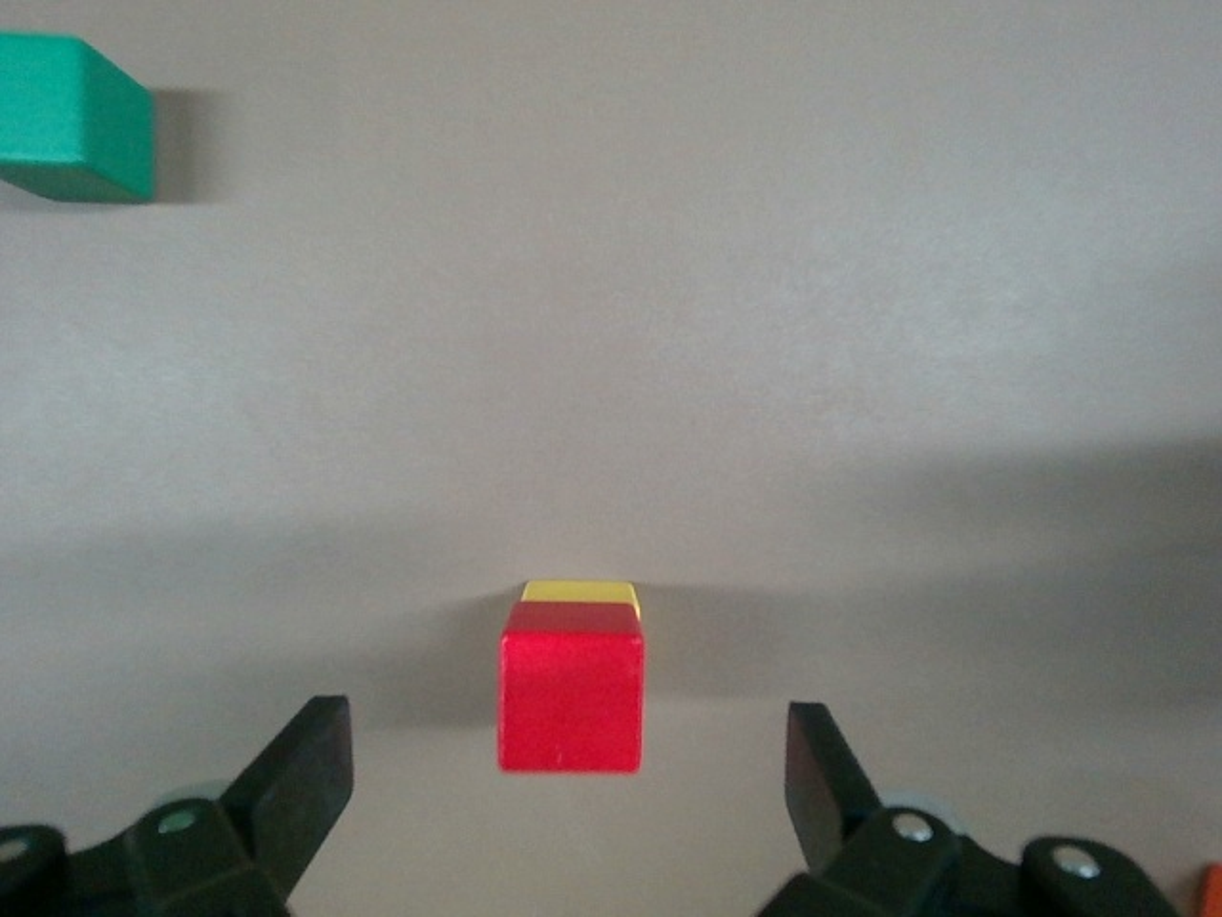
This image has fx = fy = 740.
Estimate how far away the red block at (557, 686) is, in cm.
25.7
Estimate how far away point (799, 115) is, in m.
0.350
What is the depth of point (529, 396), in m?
0.354
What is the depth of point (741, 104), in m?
0.349
